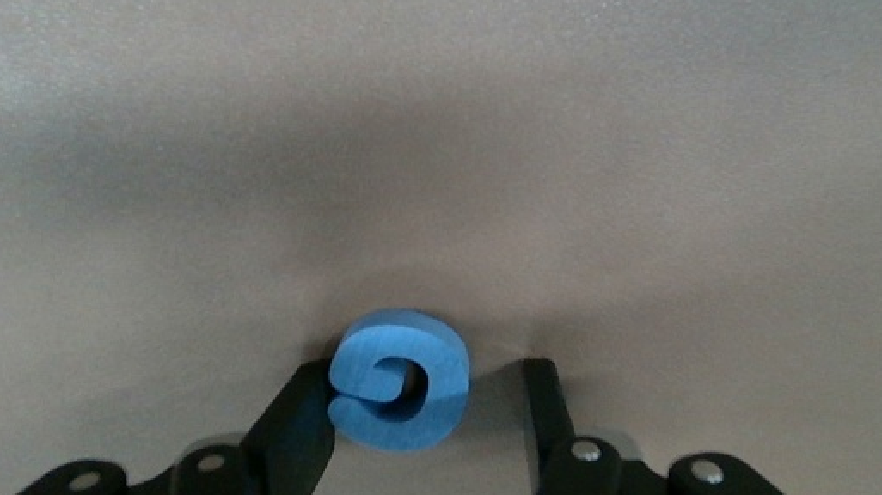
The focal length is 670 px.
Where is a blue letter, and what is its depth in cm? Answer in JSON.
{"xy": [398, 380], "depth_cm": 14.6}
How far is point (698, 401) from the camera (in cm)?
15.6
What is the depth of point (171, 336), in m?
0.151
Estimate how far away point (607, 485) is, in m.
0.105
